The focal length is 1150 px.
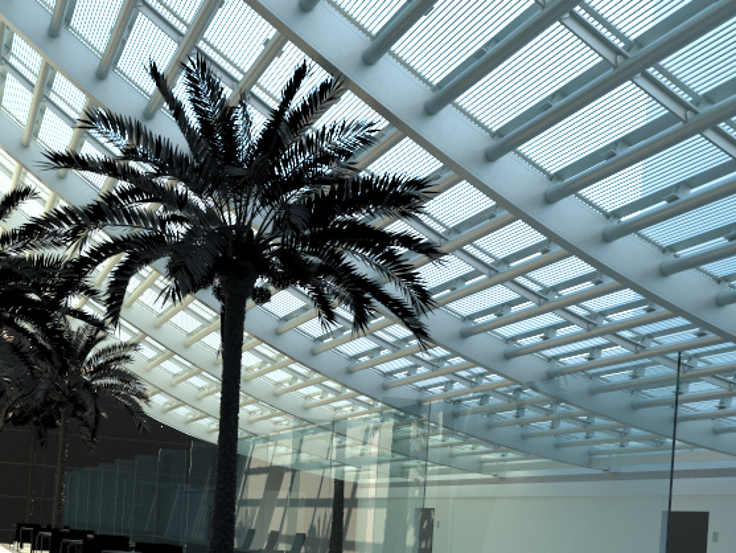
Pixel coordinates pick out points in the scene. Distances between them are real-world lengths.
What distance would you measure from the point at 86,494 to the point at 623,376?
26.0 metres

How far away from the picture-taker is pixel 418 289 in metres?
14.7

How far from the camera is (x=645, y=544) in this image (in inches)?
298

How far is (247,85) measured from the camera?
16986 millimetres

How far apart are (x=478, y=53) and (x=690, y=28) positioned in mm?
2902

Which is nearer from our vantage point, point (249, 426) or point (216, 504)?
point (216, 504)

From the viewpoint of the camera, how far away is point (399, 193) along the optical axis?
43.8ft

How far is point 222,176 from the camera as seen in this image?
13.6 metres

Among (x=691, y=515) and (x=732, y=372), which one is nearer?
(x=732, y=372)

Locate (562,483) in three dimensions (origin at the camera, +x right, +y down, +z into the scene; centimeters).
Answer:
(148, 155, 869)

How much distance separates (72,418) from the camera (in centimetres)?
3935

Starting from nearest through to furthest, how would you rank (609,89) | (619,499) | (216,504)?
(619,499) → (609,89) → (216,504)

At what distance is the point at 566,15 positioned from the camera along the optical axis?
12350 mm

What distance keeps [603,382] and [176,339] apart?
80.2ft

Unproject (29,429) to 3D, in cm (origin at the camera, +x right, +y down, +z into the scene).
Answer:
(-1253, 552, 4208)

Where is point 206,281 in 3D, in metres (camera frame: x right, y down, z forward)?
(-1.90, 0.06, 13.79)

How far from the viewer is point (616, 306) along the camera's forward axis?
18545 mm

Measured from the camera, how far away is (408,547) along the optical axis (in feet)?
35.7

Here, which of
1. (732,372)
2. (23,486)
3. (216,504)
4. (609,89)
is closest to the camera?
(609,89)

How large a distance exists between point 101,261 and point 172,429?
3042cm

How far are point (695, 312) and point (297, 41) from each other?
20.6 feet

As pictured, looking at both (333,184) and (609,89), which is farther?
(333,184)

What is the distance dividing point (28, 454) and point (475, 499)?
34.9 meters
